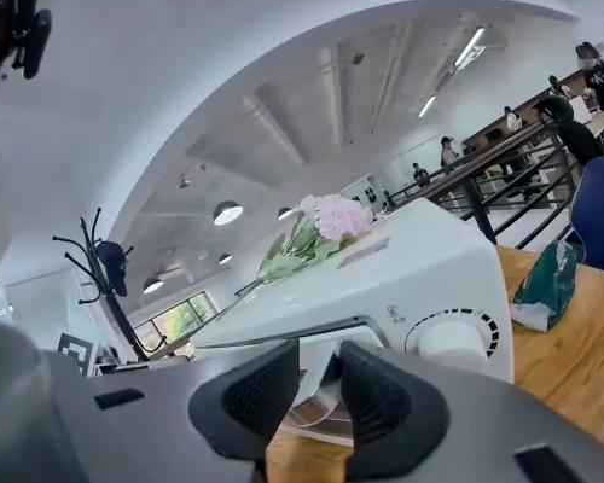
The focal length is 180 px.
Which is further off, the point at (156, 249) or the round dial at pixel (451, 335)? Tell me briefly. Farther: the point at (156, 249)
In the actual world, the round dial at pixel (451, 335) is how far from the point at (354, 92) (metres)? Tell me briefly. roughly 4.83 metres
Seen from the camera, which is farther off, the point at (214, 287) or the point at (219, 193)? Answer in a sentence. The point at (214, 287) is farther.
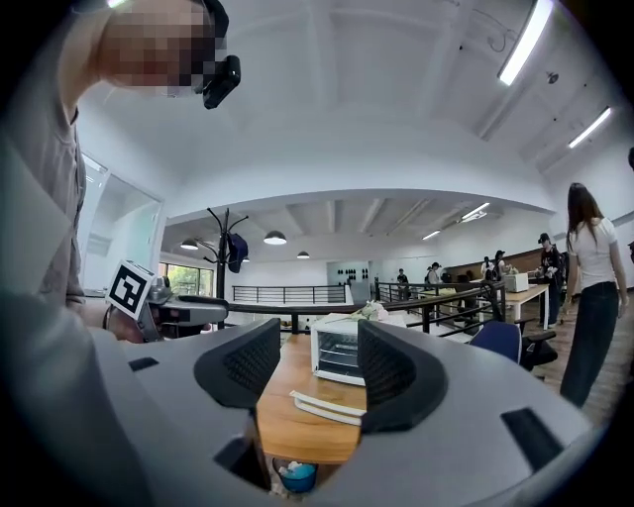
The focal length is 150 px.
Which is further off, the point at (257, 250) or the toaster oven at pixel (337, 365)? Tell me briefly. Farther: the point at (257, 250)
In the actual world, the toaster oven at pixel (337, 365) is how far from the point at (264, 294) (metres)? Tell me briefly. roughly 6.94 metres
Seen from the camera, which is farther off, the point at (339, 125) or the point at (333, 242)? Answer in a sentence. The point at (333, 242) is farther.
